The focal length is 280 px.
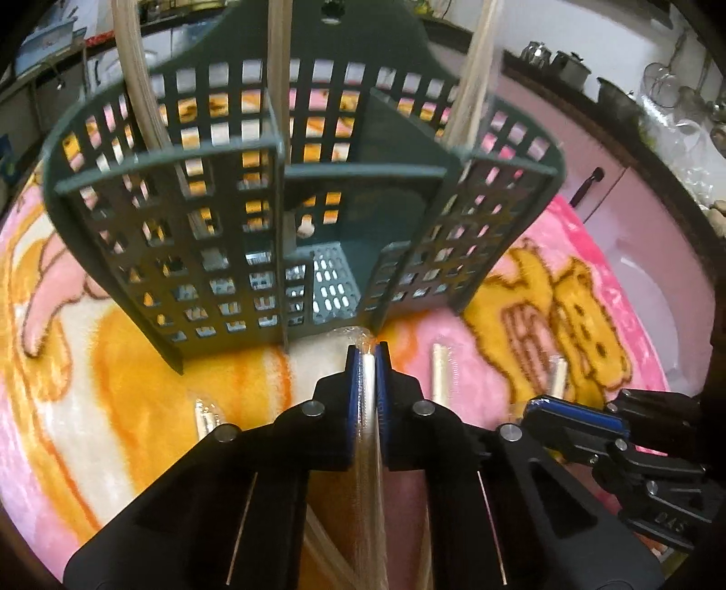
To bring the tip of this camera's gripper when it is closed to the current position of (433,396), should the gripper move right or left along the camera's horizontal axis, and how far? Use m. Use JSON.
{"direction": "right", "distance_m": 0.038}

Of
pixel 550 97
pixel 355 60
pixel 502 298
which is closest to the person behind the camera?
pixel 355 60

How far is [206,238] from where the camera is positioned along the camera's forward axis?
6.8 centimetres

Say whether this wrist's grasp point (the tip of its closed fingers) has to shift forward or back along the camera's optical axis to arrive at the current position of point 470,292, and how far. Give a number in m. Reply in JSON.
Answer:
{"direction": "forward", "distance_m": 0.027}

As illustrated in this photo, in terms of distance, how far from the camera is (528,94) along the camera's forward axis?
372 mm

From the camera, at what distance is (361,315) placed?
0.465 feet

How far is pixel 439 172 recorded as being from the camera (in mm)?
75

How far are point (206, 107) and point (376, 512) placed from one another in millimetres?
184

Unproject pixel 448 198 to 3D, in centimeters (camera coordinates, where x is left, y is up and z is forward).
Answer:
(-2.7, 2.9, 8.3)

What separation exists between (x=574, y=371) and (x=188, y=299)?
0.253 meters

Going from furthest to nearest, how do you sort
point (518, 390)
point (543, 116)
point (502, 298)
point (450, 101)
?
point (543, 116)
point (502, 298)
point (518, 390)
point (450, 101)

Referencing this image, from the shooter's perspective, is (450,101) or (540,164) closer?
(540,164)

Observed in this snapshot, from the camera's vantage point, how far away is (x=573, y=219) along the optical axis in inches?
12.18

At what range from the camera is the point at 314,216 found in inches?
6.42

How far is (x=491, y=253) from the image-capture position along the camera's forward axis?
0.439ft

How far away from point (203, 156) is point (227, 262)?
0.038 metres

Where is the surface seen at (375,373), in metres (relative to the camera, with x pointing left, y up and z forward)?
(-0.005, -0.032, 0.104)

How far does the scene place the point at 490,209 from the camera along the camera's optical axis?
0.100m

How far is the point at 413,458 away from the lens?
6.2cm

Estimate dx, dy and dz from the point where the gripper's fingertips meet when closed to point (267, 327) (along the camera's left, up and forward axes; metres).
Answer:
(0.042, 0.018, -0.011)

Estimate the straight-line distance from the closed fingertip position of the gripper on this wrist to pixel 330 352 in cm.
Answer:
1.9

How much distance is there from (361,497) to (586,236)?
405mm

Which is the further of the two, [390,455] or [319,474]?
[319,474]

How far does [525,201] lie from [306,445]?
0.402ft

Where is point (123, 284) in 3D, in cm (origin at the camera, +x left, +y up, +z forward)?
(7.7, 0.1, 6.6)

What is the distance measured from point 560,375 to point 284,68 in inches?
9.45

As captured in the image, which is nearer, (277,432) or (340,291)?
(277,432)
